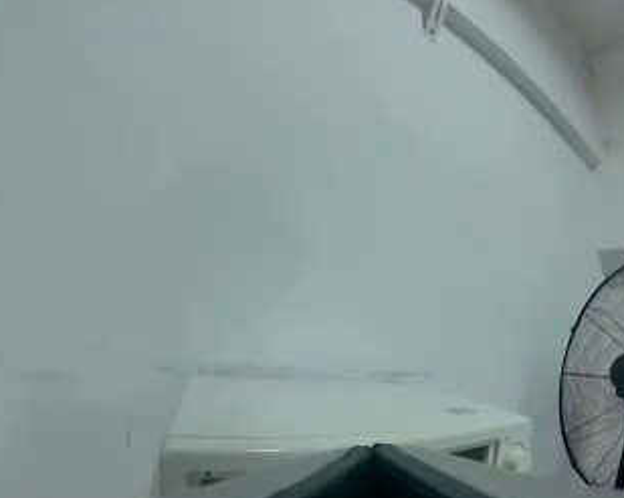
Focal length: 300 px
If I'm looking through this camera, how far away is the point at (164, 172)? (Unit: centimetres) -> 46.2 centimetres
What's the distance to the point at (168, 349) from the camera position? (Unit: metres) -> 0.417 metres
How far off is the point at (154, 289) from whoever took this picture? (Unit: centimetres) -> 42.7 centimetres
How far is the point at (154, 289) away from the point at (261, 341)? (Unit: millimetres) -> 179 millimetres
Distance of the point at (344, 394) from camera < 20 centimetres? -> No
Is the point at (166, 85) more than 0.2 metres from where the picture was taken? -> Yes
